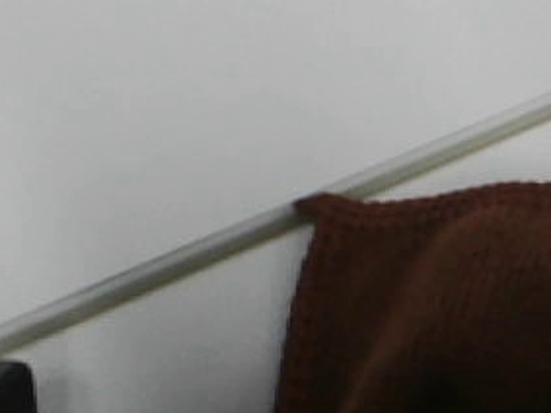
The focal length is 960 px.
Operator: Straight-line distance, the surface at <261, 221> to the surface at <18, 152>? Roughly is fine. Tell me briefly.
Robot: The distance is about 4 centimeters.
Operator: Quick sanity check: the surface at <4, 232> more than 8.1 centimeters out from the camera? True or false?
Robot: true
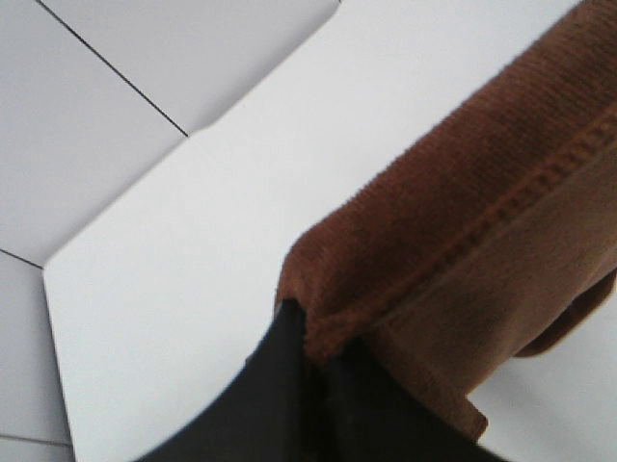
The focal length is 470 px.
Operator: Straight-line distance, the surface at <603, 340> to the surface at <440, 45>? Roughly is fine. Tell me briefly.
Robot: The distance is about 43 centimeters.
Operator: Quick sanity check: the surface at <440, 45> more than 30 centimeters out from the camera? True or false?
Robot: true
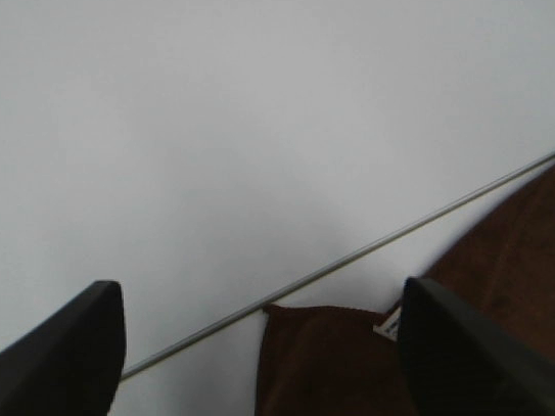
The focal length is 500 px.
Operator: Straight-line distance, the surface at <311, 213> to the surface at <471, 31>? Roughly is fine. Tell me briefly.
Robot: The distance is about 15 centimeters.
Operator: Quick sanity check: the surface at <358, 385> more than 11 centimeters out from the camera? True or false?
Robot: true
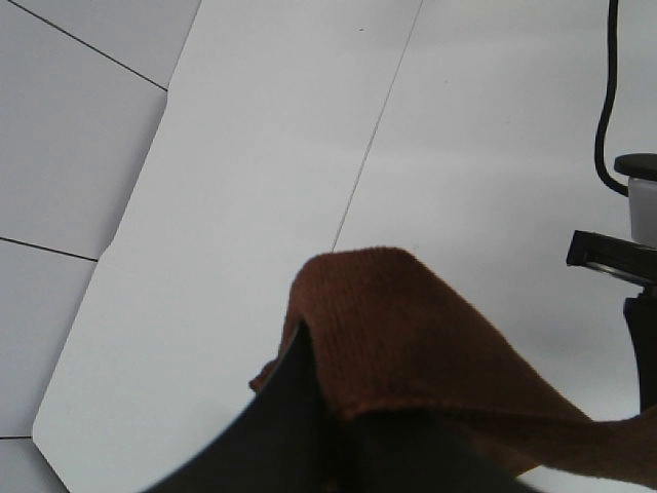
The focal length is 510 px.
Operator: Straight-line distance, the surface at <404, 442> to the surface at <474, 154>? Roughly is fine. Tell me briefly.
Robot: The distance is about 59 centimeters.
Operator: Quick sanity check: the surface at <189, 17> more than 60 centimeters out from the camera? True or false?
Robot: true
